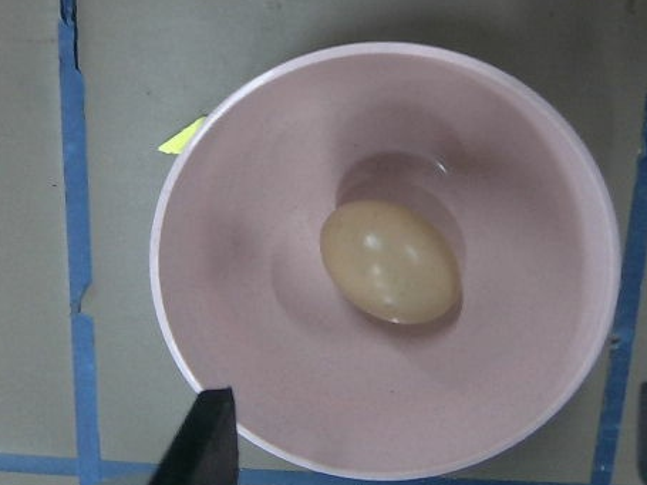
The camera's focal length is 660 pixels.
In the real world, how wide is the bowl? Probably around 148 millimeters.
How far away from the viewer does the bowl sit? Depth: 254 millimeters.
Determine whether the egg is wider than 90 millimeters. No.
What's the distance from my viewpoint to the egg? I'd say 243 millimeters.
